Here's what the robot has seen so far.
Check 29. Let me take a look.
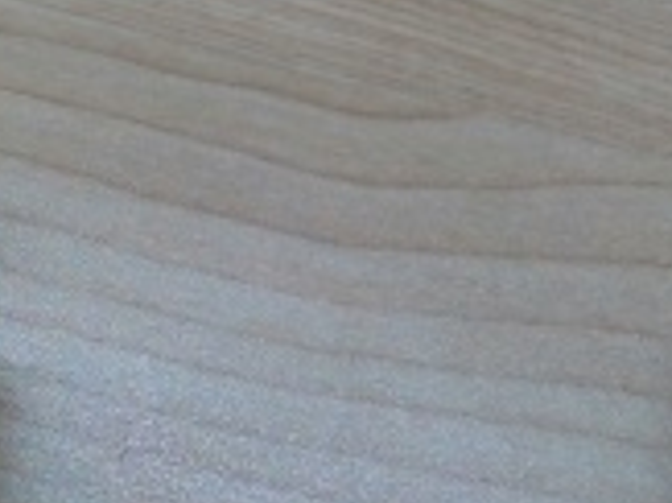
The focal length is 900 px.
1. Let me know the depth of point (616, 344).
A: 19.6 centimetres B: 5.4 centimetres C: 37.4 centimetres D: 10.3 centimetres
D: 10.3 centimetres
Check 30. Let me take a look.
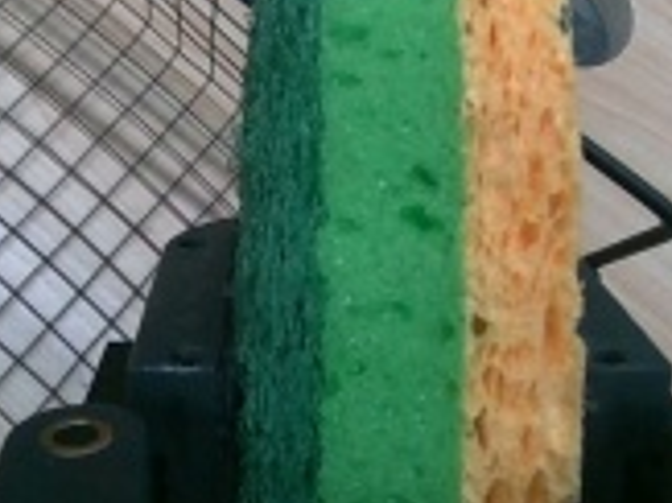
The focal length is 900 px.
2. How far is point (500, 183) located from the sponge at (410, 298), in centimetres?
1.1 centimetres
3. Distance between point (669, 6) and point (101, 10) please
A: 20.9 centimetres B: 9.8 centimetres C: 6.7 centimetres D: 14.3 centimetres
A: 20.9 centimetres
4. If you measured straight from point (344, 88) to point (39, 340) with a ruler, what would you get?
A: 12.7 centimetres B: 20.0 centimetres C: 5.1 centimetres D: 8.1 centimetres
B: 20.0 centimetres
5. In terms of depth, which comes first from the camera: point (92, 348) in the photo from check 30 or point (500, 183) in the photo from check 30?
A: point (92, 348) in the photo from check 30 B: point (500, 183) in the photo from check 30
B: point (500, 183) in the photo from check 30
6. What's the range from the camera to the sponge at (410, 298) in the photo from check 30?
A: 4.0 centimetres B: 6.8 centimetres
B: 6.8 centimetres
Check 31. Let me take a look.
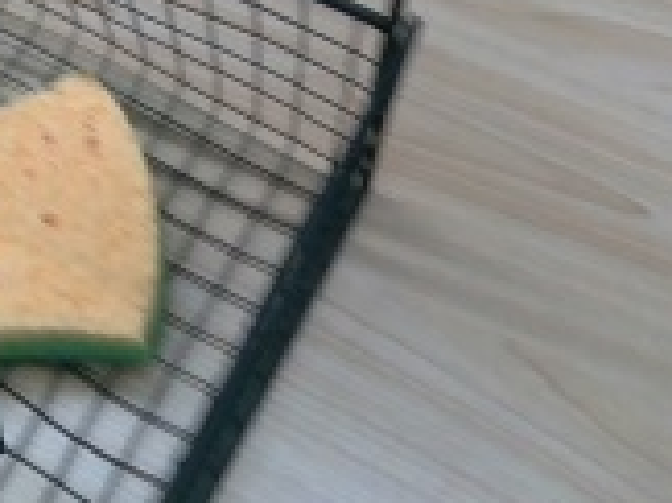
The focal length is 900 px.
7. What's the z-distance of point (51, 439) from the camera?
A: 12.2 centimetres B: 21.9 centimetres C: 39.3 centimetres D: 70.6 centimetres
B: 21.9 centimetres
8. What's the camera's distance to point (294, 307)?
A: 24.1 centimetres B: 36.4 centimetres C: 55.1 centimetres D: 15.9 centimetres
A: 24.1 centimetres
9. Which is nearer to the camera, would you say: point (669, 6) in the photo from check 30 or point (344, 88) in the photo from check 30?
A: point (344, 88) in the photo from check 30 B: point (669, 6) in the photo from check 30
A: point (344, 88) in the photo from check 30
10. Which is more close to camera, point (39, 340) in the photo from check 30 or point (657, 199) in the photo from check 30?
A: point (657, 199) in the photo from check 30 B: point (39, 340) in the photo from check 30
A: point (657, 199) in the photo from check 30
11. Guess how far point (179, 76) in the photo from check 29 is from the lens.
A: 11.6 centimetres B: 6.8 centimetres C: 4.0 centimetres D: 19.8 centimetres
A: 11.6 centimetres
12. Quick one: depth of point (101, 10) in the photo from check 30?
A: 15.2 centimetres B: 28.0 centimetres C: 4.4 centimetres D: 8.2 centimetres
B: 28.0 centimetres
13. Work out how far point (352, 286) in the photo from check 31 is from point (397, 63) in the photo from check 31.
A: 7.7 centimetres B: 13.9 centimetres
A: 7.7 centimetres
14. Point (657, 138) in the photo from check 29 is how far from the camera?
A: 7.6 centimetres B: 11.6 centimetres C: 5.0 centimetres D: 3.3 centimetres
B: 11.6 centimetres
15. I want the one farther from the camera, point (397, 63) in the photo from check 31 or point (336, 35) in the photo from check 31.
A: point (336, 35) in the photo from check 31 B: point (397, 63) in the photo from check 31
A: point (336, 35) in the photo from check 31
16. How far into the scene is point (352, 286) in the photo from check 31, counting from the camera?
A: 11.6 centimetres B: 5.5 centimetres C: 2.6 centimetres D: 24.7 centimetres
D: 24.7 centimetres
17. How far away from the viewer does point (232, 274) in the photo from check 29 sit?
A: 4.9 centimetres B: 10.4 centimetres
B: 10.4 centimetres
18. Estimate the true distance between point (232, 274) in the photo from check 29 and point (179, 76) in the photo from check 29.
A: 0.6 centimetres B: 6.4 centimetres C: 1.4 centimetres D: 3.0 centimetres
D: 3.0 centimetres
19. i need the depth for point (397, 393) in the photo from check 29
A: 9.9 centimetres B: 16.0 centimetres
A: 9.9 centimetres
